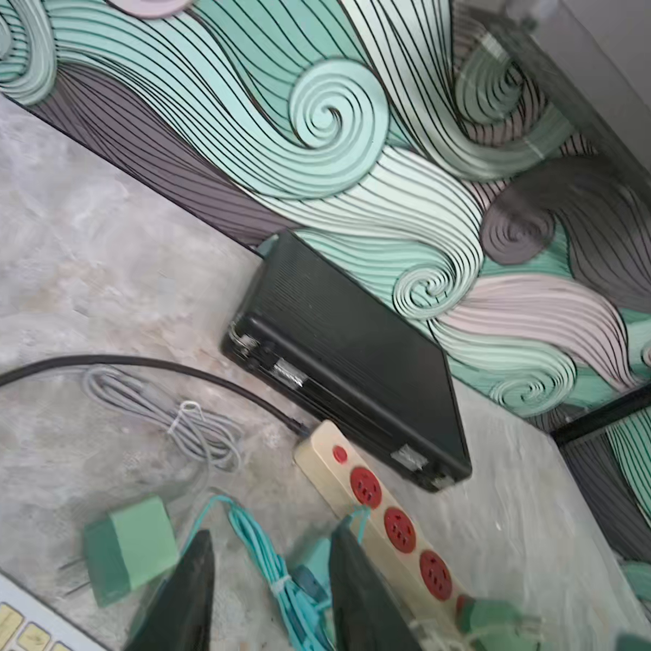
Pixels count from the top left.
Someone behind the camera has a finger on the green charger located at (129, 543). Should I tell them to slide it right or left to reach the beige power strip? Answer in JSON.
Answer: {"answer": "right"}
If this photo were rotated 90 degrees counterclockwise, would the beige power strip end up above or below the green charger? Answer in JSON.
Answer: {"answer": "above"}
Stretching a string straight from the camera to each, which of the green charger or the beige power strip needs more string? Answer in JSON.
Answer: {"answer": "the beige power strip"}
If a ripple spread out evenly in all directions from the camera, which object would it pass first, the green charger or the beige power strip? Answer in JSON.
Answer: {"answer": "the green charger"}
